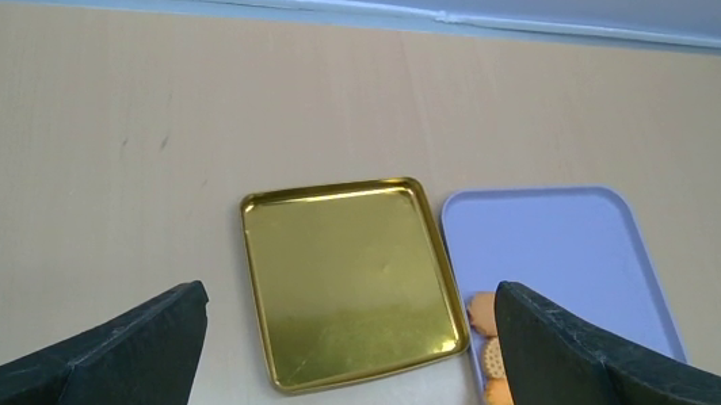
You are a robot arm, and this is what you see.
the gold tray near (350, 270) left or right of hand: Left.
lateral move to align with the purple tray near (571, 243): 8.2 in right.
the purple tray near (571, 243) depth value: 21.1 in.
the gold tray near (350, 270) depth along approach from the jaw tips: 7.4 in.
